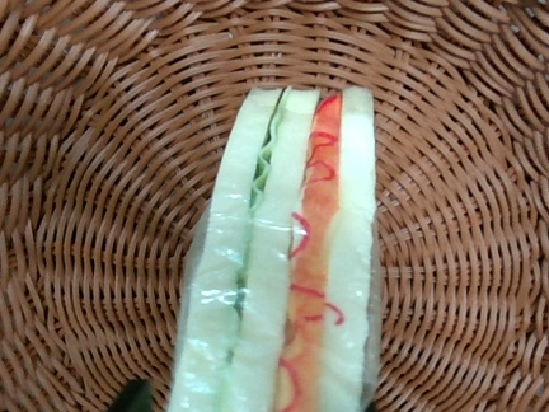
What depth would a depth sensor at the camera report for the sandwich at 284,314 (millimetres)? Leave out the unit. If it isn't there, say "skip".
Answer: 132
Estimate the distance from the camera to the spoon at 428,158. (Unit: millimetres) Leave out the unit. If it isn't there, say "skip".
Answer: skip
